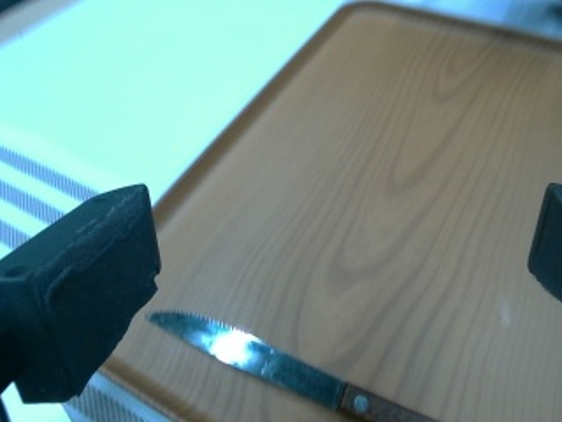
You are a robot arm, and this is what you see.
<question>Depth-wise, which is further back, the spot at pixel <515, 53> or the spot at pixel <132, 254>? Reply in plain English.</question>
<answer>That's the spot at pixel <515, 53>.</answer>
<question>How far off is the spot at pixel <30, 57> from whoever took this picture? Reply in plain English.</question>
<answer>That's 38.3 centimeters.</answer>
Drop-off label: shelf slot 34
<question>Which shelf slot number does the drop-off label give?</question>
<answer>The label gives shelf slot 34.</answer>
<question>Please determine how far apart the spot at pixel <86, 271> and the knife at pixel <269, 361> are. Reply in plain English.</question>
<answer>Looks like 13.9 centimeters.</answer>
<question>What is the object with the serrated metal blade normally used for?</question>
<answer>It is a knife, normally used for cutting food.</answer>
<question>distance from camera to the knife at pixel <269, 361>? Reply in plain English.</question>
<answer>I'd say 18.7 centimeters.</answer>
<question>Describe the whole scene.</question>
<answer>A brown tray with a wood-grain pattern lies on a pale surface, and a knife with a serrated blade rests near its lower edge. Striped cloth shows at the left, and the dark fingers of a gripper reach in from both sides.</answer>
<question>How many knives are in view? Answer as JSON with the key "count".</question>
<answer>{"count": 1}</answer>
